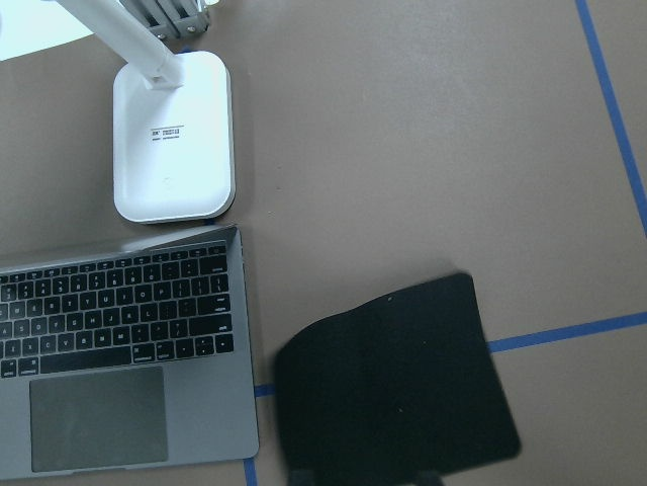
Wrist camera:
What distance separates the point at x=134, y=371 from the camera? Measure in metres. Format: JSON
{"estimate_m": 0.438}
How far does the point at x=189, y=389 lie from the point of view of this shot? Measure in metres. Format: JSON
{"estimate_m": 0.429}
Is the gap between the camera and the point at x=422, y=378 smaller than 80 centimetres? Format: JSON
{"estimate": true}
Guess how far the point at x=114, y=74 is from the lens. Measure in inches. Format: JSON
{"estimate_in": 19.4}
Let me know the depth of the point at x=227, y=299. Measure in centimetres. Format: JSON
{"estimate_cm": 43.8}
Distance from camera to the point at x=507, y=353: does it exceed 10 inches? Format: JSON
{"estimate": true}
